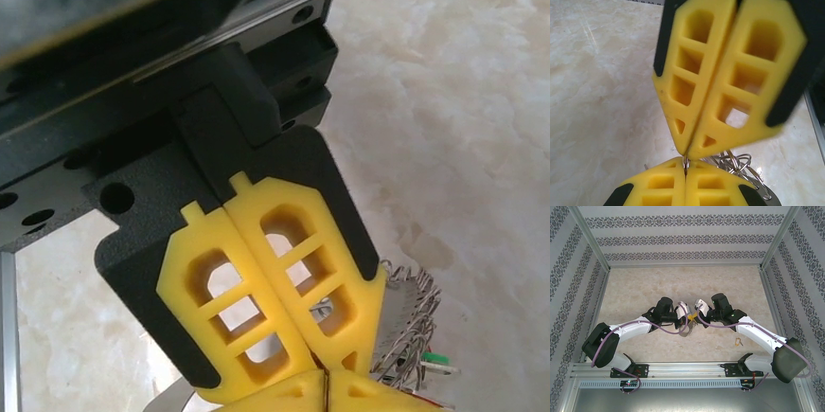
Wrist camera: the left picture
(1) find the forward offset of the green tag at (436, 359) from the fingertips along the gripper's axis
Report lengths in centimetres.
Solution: 11.8
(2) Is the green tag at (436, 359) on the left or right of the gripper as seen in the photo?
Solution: right
